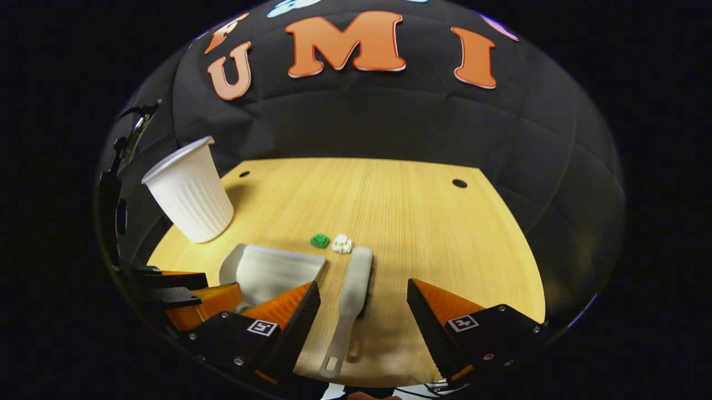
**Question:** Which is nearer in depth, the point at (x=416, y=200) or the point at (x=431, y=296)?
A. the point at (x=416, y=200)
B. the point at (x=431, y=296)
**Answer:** B

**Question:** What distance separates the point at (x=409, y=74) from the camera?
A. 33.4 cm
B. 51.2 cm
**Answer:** A

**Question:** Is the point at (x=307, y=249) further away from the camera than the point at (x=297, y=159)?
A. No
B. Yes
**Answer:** A

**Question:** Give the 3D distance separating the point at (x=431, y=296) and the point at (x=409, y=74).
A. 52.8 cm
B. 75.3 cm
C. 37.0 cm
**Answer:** A

